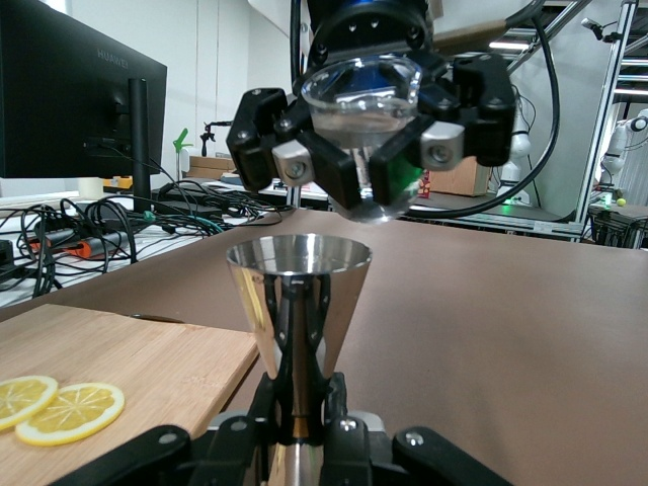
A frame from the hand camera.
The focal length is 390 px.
camera-to-jigger at (301, 305) distance (m) = 0.103
lens-to-spot at (224, 222) distance (m) = 1.020
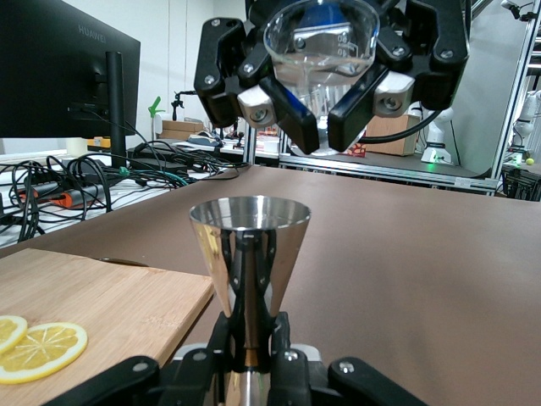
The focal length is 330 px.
camera-to-spot at (68, 257) distance (m) = 0.384
lens-to-spot at (441, 336) distance (m) = 0.324
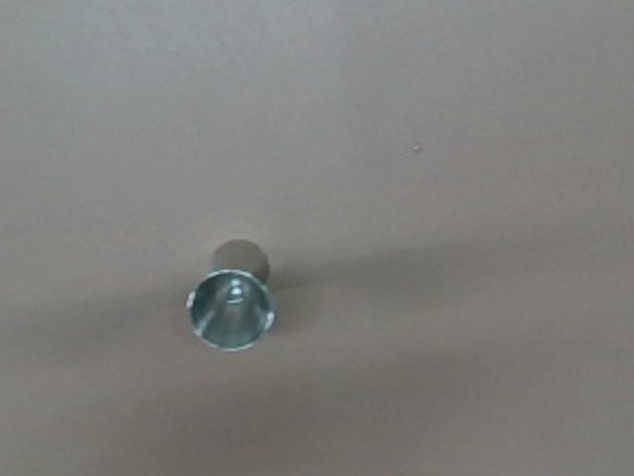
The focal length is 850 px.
camera-to-spot at (163, 417) distance (m) = 0.612
lens-to-metal jigger at (233, 303) distance (m) = 0.497
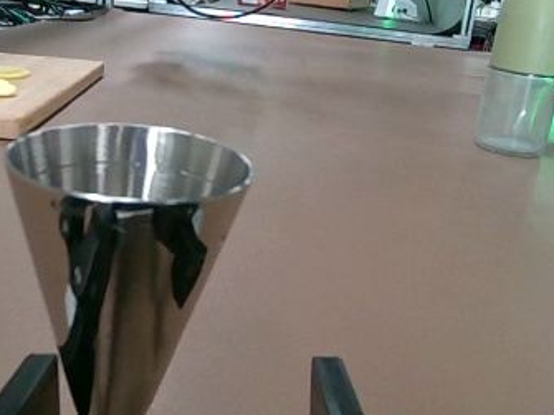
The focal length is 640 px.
camera-to-steel jigger at (126, 281) distance (m) = 0.104
lens-to-spot at (295, 144) distance (m) = 0.600
